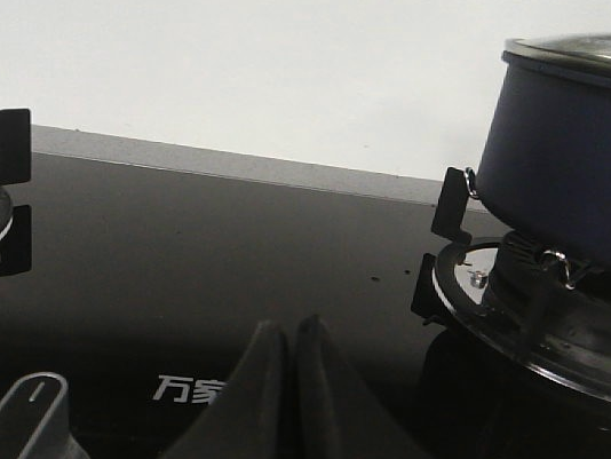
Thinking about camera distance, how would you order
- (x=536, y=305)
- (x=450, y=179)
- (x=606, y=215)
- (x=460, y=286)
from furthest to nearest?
1. (x=450, y=179)
2. (x=460, y=286)
3. (x=536, y=305)
4. (x=606, y=215)

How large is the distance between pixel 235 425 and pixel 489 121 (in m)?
0.549

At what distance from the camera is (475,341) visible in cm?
31.0

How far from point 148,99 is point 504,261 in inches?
14.33

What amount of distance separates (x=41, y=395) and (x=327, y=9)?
1.451ft

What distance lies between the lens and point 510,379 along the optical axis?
285 mm

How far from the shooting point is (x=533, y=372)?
11.49 inches

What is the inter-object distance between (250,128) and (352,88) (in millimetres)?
109

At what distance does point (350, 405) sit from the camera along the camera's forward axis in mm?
84

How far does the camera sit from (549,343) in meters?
0.295

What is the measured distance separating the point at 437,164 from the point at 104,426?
450mm

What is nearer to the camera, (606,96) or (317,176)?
(606,96)

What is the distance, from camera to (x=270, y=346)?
0.101m

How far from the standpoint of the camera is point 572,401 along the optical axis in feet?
0.909

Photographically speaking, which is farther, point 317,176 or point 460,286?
point 317,176

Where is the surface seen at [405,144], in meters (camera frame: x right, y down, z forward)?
(0.102, -0.087, 0.575)

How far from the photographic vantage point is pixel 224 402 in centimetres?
8.3

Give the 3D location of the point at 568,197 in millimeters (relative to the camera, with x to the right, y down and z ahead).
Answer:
(122, -15, 267)

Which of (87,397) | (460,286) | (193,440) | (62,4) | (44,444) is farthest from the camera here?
(62,4)

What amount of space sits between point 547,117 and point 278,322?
0.168 metres

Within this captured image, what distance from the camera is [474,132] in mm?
576

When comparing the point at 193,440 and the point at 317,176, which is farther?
the point at 317,176

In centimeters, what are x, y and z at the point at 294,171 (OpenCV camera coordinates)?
(-1.0, -5.6, 54.1)
